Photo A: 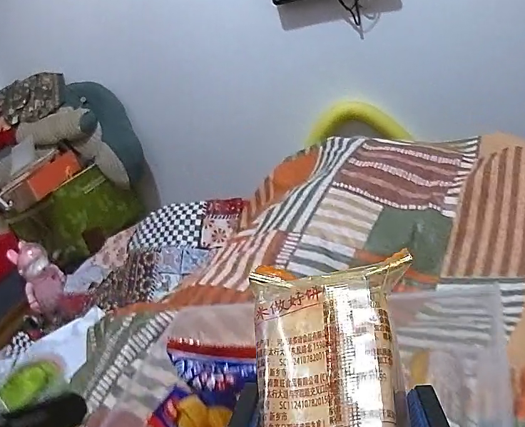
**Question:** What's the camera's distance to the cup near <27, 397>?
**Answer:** 0.188 meters or so.

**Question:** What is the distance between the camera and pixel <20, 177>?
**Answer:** 1.517 meters or so.

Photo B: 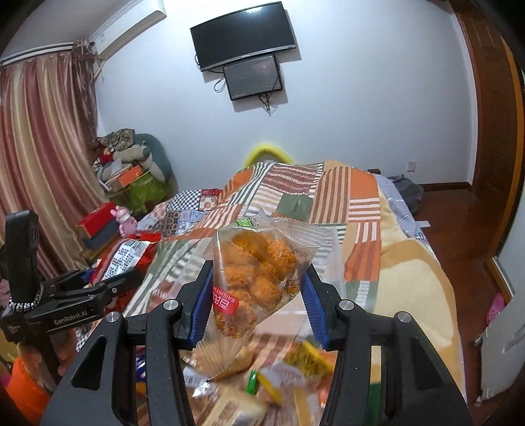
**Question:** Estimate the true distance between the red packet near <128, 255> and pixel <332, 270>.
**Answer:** Roughly 0.305 meters.

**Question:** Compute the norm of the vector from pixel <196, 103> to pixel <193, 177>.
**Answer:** Straight line: 0.672 meters.

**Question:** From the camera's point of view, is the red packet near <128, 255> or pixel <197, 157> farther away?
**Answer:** Pixel <197, 157> is further.

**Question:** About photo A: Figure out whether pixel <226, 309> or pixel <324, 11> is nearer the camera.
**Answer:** Pixel <226, 309> is closer.

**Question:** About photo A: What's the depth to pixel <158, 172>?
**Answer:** It's about 1.911 meters away.

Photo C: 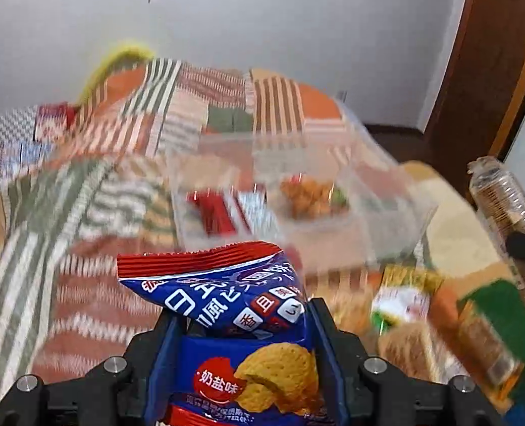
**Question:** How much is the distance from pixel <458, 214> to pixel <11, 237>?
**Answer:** I get 0.587 meters.

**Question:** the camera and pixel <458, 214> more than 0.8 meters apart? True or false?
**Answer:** False

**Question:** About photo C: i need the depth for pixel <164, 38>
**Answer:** Somewhere near 1.290 meters.

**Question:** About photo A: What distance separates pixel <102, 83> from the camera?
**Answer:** It's about 1.803 meters away.

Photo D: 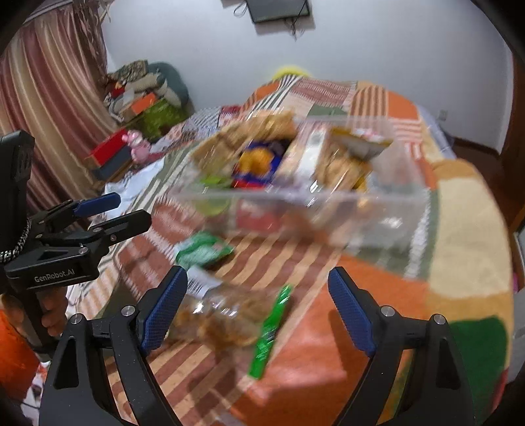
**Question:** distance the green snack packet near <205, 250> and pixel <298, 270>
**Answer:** I get 0.097 meters.

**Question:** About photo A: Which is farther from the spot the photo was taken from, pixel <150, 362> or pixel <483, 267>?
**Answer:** Looks like pixel <483, 267>.

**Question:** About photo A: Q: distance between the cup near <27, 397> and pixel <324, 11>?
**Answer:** Just about 1.480 meters.

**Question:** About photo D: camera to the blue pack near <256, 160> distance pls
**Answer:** It's about 0.203 meters away.

